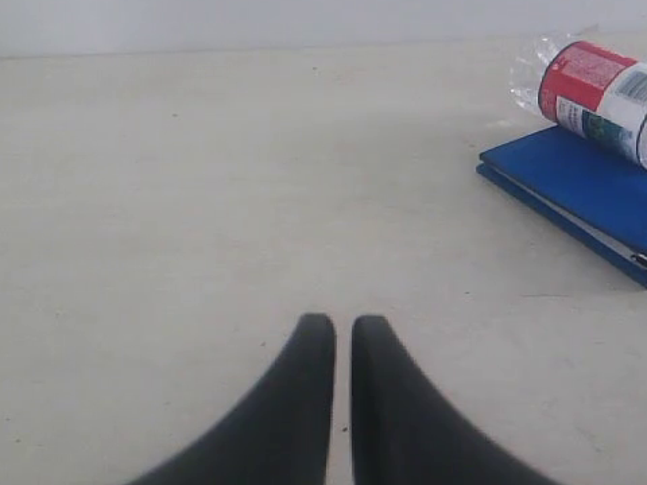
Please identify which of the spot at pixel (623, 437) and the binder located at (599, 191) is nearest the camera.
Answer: The spot at pixel (623, 437).
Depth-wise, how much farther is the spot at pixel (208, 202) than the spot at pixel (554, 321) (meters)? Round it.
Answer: 0.09 meters.
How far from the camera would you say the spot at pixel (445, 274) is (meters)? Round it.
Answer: 0.38 meters.
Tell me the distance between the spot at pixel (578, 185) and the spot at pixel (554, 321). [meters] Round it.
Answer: 0.10 meters.
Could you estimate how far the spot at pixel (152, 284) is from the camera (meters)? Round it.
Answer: 0.37 meters.
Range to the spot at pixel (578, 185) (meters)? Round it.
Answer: 0.41 meters.
